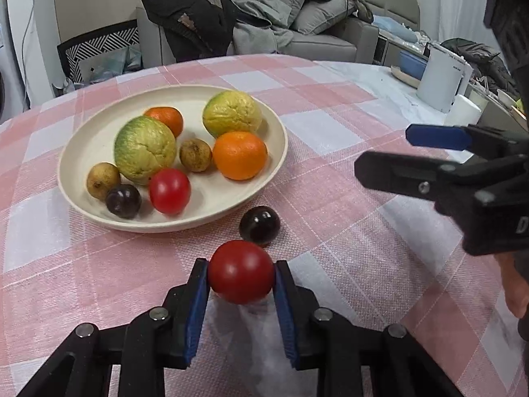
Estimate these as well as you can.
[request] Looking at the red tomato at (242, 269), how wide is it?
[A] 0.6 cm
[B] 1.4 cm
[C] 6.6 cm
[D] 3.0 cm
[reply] D
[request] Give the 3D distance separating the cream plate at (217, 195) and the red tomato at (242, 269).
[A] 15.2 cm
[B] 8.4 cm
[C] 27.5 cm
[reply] B
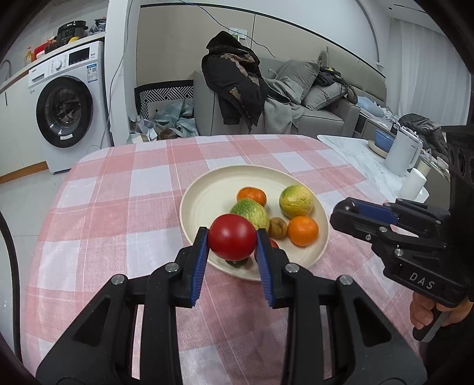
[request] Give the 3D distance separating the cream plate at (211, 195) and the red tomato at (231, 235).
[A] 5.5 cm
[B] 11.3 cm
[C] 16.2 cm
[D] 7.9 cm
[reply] C
